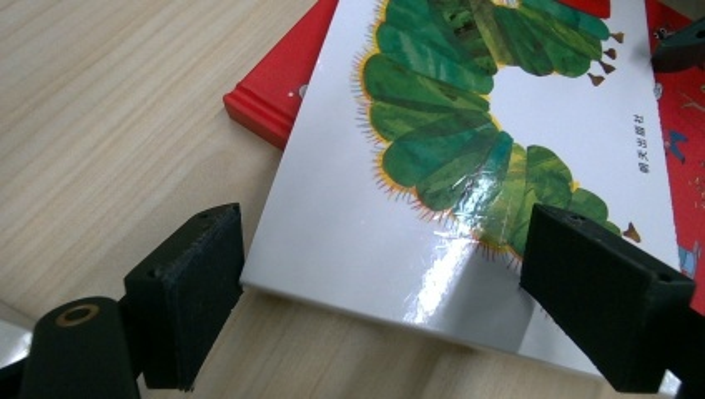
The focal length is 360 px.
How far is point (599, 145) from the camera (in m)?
0.12
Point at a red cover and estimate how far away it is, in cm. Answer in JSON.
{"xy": [263, 103], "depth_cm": 12.6}
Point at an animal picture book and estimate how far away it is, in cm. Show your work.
Position in the image: (478, 113)
Edge pixels: (303, 106), (671, 205)
Apparent size = sqrt((671 - 303)^2 + (205 - 106)^2) = 381 px
Real size ≈ 11.6 cm
Depth = focal length * real size / apparent size = 360 * 11.6 / 381 = 11.0 cm
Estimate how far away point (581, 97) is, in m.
0.13
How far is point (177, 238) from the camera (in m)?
0.07
